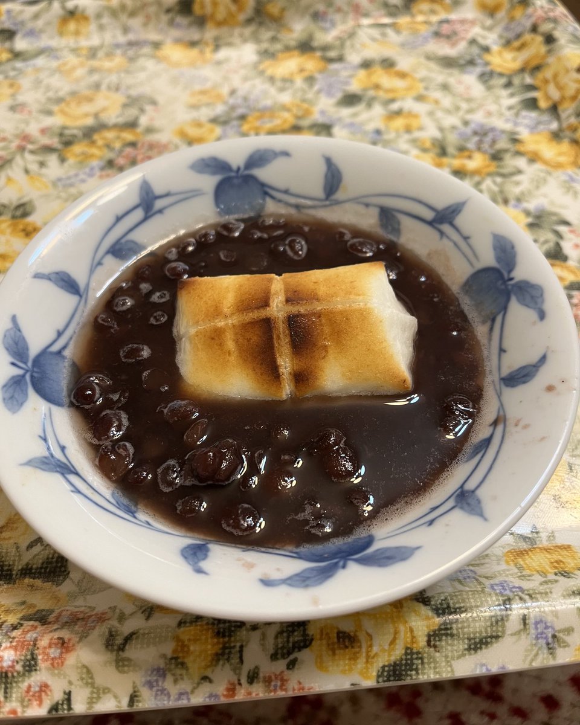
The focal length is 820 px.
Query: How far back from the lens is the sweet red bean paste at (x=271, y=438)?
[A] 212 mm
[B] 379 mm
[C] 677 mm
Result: A
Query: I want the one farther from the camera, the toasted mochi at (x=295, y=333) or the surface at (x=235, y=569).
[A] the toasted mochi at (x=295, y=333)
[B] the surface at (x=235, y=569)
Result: A
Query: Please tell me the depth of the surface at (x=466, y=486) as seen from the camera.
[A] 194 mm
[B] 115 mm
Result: A
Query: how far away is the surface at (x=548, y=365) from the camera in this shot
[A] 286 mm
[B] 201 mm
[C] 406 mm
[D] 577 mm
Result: B
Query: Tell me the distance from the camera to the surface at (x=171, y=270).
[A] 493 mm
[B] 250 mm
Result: B
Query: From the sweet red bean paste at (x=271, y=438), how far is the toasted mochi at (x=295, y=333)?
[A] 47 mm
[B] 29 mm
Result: B
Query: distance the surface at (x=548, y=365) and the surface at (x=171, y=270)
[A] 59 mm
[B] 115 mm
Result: B
